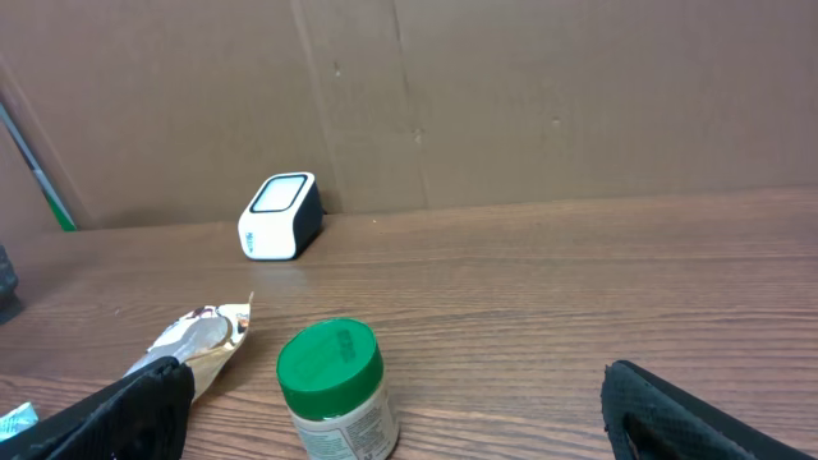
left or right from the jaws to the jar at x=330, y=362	Left.
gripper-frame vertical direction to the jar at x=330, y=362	Down.
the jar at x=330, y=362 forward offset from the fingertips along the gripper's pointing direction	12.7 centimetres.
